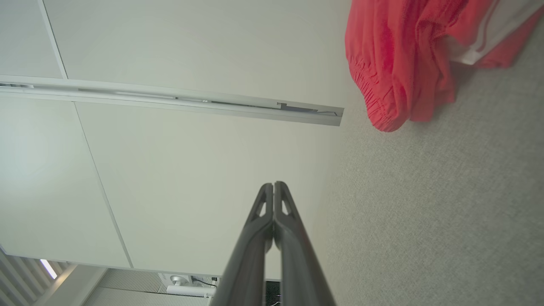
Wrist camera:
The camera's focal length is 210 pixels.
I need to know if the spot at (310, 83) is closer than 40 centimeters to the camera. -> No.
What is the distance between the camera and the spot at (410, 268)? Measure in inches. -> ~8 inches.
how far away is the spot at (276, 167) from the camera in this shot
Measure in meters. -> ~0.86 meters.
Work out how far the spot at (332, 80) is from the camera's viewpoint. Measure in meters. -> ~0.71 meters.
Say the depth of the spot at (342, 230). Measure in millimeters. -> ~353 millimeters.
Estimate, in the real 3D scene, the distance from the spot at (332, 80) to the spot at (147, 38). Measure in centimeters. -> ~62 centimeters.
